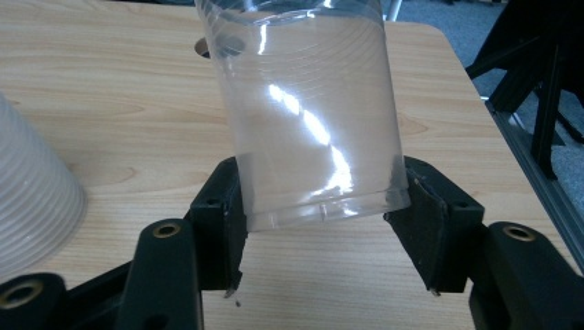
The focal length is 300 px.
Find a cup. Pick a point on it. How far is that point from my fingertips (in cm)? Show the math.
Where the fingertips would meet: pixel (315, 181), depth: about 11.2 cm
Cup: pixel (299, 51), depth: about 7.5 cm
Ahead = object depth - fingertip depth = 7.5 - 11.2 = -3.7 cm
Right of the fingertips: about -0.7 cm
Down from the fingertips: about -3.5 cm
Total distance = sqrt(ahead^2 + right^2 + down^2) = sqrt((-3.7)^2 + (-0.7)^2 + (-3.5)^2) = 5.1 cm
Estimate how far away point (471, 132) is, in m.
0.241
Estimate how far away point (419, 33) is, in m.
0.342
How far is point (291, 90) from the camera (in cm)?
7.6
